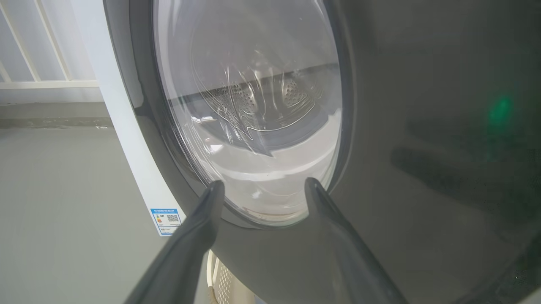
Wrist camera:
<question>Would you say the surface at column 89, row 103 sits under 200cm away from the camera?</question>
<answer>yep</answer>
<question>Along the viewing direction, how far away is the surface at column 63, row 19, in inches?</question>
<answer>38.6in</answer>
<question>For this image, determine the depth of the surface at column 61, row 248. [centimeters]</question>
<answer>55.7cm</answer>
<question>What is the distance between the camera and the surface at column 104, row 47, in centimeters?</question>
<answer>32.3cm</answer>
